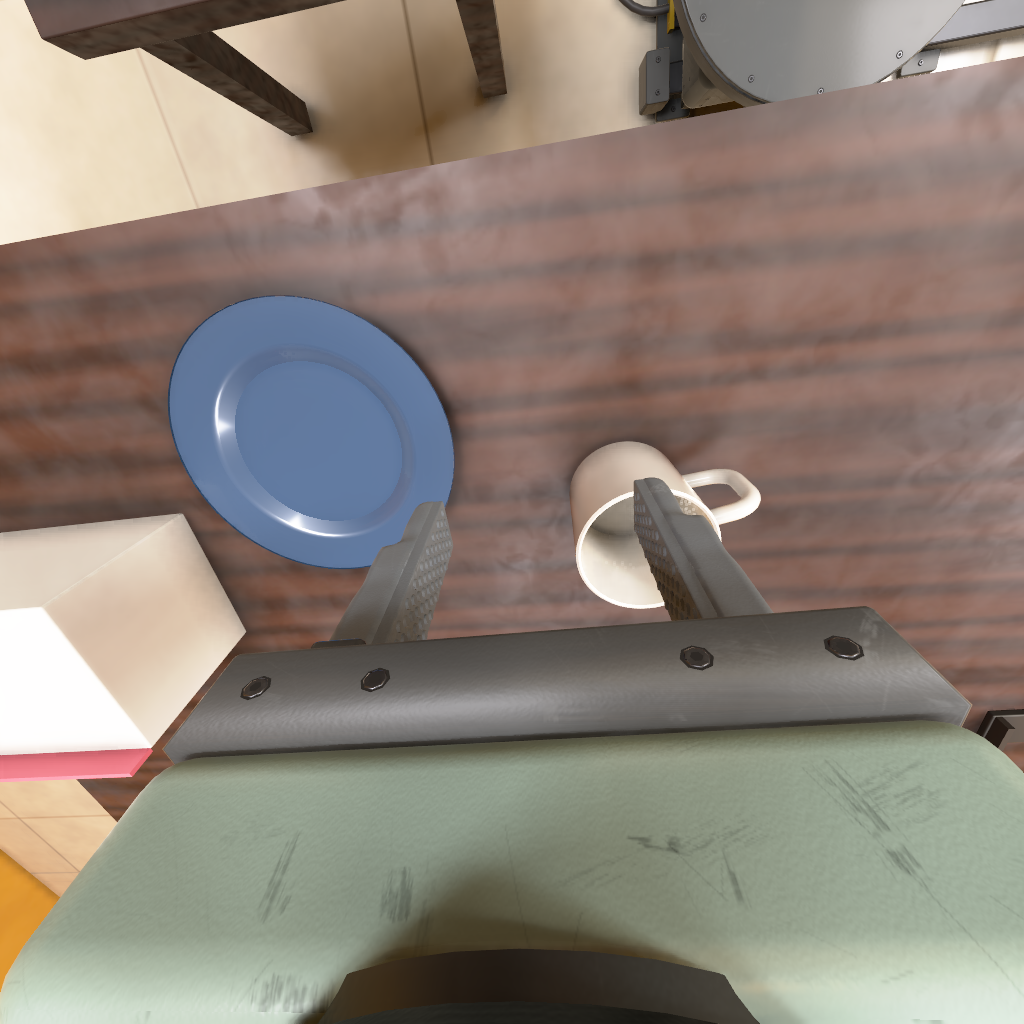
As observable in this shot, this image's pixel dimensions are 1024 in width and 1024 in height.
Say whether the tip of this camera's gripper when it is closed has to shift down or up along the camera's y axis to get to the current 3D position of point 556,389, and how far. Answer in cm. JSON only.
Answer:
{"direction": "up", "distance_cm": 9.2}

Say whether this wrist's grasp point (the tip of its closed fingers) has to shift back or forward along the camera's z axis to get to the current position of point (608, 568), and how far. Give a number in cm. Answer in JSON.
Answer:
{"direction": "forward", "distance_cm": 16.9}

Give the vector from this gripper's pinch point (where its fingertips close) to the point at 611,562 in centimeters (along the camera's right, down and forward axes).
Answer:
(6.6, 3.8, 17.8)

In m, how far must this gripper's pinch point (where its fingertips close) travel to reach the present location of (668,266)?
0.23

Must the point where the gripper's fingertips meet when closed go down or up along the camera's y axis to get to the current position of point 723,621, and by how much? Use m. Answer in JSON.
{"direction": "down", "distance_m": 0.017}

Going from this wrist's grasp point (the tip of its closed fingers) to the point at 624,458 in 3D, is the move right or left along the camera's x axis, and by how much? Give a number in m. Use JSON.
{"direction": "right", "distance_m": 0.068}

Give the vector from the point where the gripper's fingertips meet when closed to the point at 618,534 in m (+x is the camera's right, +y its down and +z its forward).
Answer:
(0.081, 0.018, 0.215)

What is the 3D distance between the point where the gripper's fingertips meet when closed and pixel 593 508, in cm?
12.0

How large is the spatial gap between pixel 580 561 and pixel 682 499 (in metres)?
0.11

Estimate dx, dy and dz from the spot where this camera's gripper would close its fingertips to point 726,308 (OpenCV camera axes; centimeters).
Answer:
(13.5, -13.8, 13.7)

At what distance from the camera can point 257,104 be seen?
718 millimetres

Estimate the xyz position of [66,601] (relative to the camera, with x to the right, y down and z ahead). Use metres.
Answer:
(-0.296, 0.060, 0.296)

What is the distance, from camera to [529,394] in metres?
0.33

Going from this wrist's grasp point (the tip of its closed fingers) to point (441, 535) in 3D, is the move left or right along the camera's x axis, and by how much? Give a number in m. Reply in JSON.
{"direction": "left", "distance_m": 0.034}

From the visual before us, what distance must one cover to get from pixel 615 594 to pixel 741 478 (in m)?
0.12

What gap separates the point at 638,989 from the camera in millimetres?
35

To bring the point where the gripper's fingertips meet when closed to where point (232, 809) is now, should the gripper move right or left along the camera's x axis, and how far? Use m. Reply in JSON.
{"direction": "left", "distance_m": 0.045}

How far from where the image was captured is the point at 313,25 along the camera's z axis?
79.2cm

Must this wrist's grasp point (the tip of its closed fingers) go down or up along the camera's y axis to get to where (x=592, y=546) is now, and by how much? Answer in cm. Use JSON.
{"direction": "down", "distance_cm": 2.6}

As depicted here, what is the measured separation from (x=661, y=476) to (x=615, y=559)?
91 millimetres
